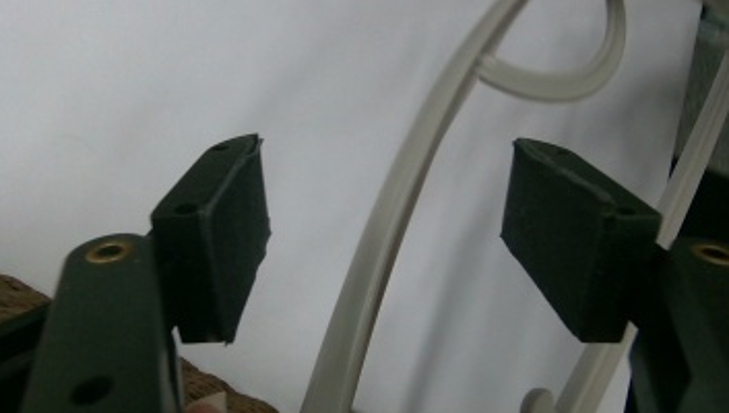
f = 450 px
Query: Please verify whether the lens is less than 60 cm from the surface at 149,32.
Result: Yep.
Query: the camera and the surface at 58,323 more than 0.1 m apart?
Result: Nope.
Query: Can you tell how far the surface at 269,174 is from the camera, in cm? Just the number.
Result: 29.0
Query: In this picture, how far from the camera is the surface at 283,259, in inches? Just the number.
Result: 10.7
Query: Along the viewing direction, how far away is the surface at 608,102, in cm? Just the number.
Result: 33.2
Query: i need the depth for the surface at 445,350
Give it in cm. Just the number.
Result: 26.0
